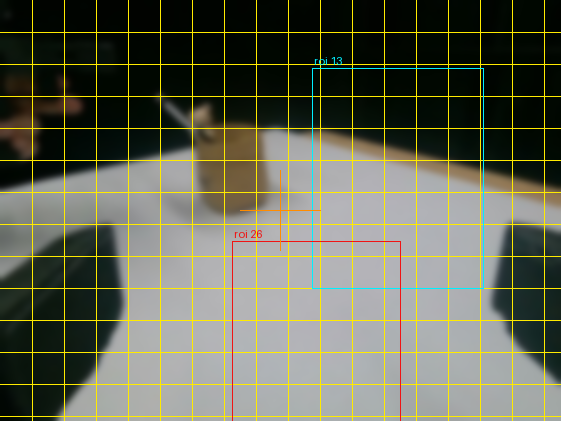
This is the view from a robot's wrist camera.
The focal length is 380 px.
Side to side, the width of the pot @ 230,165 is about 7 centimetres.
